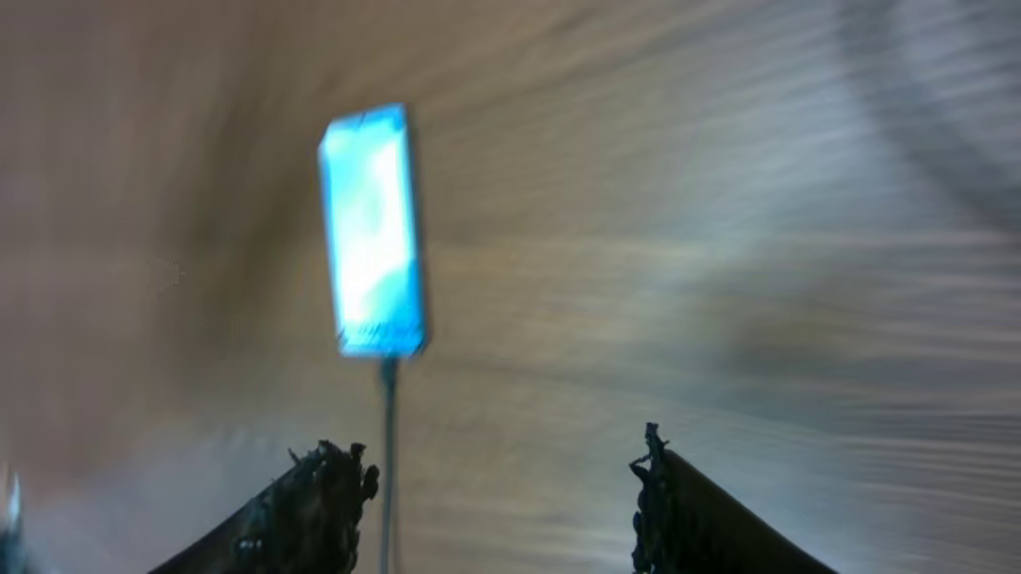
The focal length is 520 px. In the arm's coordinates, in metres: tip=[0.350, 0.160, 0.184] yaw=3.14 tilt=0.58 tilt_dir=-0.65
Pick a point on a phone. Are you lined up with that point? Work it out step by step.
Phone: pixel (370, 209)
Where the gripper would land: (680, 322)
Offset right in the image: about -0.200 m
Offset up in the image: about 0.061 m
Image right, in the arm's axes = (cos(yaw), sin(yaw)) = (cos(3.14), sin(3.14)) = (-1.000, 0.002)
Image up, in the arm's axes = (-sin(yaw), cos(yaw)) = (-0.002, -1.000)
Move = offset right * image right + offset up * image up = -0.200 * (-1.000, 0.002) + 0.061 * (-0.002, -1.000) = (0.200, -0.061) m
New position = tip + move = (0.350, 0.160) + (0.200, -0.061) = (0.550, 0.099) m
Length of the move = sqrt(0.200^2 + (-0.061)^2) = 0.209 m
Lined up (within 0.02 m)? 0.209 >= 0.02, so no
